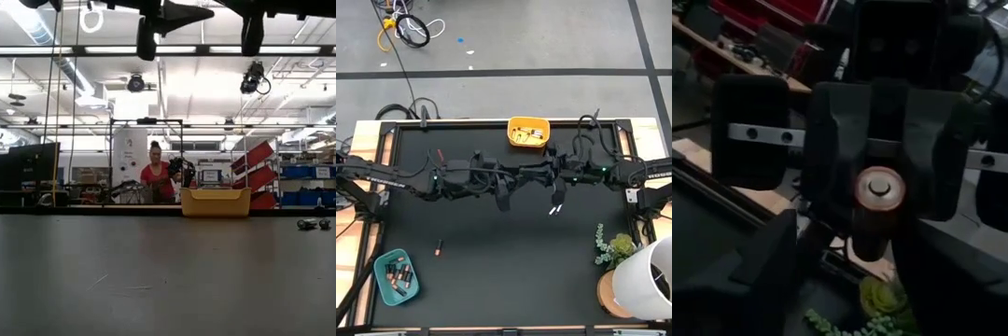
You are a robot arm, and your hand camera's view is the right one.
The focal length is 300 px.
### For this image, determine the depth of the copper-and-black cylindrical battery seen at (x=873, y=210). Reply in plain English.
8.6 centimeters from the camera.

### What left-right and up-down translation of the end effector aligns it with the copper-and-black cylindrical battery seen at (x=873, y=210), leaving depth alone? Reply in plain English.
Move 0.7 centimeters right and 1.5 centimeters up.

